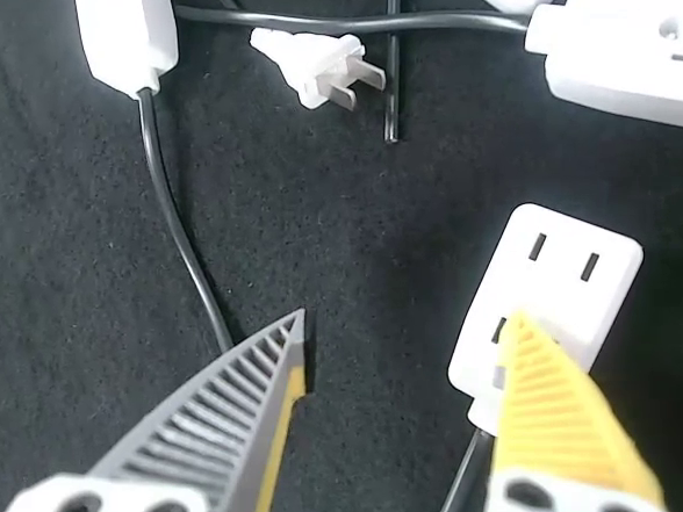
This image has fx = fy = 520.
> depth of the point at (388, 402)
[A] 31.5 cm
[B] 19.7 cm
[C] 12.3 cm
[C]
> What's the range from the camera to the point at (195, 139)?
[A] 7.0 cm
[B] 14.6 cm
[B]
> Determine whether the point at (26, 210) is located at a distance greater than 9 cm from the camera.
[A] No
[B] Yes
[B]
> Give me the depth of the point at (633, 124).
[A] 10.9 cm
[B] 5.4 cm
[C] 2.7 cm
[A]
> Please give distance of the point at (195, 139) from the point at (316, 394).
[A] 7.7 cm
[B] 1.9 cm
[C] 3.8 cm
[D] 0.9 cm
[A]
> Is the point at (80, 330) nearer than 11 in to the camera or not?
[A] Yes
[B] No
[A]
